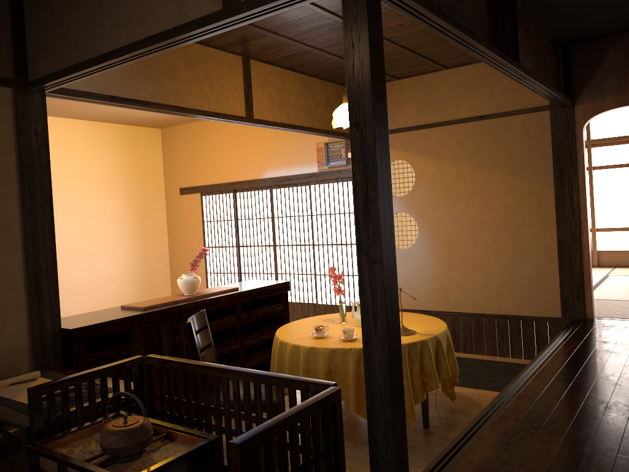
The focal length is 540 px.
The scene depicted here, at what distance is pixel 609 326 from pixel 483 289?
4.05 feet

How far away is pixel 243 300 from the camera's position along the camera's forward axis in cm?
460

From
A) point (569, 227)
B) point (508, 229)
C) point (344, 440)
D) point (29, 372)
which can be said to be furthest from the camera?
point (508, 229)

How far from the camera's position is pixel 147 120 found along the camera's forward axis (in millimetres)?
7783

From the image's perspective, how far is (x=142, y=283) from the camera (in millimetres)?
8114

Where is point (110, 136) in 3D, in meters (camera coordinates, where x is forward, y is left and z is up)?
(7.79, 2.91, 1.20)

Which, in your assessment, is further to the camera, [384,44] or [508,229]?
[508,229]

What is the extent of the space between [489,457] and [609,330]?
2.77 meters

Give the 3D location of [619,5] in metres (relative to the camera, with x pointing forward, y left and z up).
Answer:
(4.14, -2.32, 1.63)

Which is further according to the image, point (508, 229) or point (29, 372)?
point (508, 229)

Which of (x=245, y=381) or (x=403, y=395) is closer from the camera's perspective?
(x=403, y=395)

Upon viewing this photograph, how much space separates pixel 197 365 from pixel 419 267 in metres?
4.00

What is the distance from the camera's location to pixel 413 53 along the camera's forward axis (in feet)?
16.8

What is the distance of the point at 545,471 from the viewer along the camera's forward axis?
230 cm

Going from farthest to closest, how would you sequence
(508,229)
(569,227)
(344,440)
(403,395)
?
(508,229) > (569,227) > (344,440) > (403,395)

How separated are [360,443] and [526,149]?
3.29 m

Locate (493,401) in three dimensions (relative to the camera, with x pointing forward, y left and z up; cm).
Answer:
(315, -104, -105)

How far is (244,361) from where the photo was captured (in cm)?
461

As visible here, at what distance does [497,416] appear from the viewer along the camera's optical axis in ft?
9.57

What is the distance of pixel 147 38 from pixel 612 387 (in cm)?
326

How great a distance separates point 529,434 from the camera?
2.68 metres

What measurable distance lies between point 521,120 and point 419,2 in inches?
137

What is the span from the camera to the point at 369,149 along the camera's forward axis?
77.0 inches
